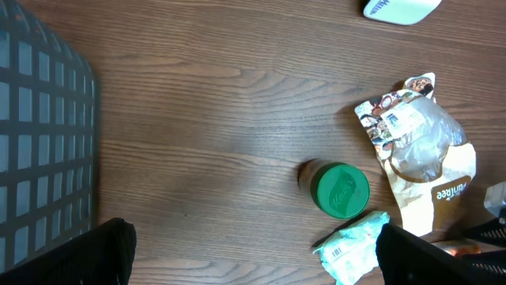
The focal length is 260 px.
Should the jaws be shifted right to match up with the packet @ (425, 154)? Answer yes or no.
Answer:
yes
To point the jaws dead-on at the dark grid basket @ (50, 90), how much should they move horizontally and vertically in the end effector's frame (centimetres)?
Answer:
17.8 cm to the left, 1.6 cm up
Compute the depth of the dark grid basket in camera coordinates. In centimetres, please.
Answer:
22.2 cm
